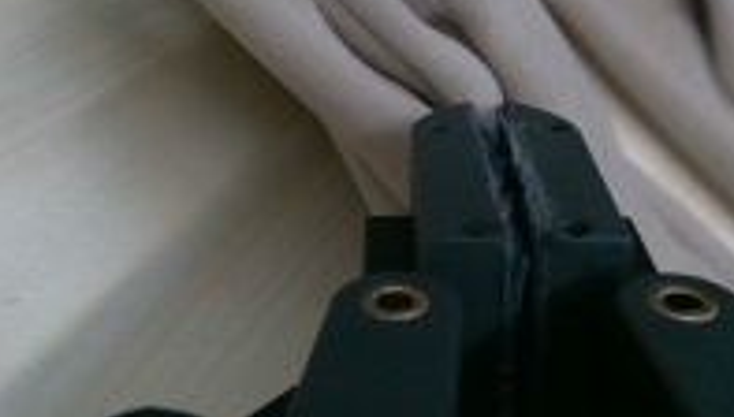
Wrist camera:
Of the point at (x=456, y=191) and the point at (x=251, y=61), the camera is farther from the point at (x=251, y=61).
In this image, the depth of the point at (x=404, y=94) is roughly 5 inches.
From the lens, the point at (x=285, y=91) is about 6 inches away.
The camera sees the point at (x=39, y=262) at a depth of 5 inches.
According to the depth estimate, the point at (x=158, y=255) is 5 inches from the camera.
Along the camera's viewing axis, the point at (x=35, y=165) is 5 inches out.
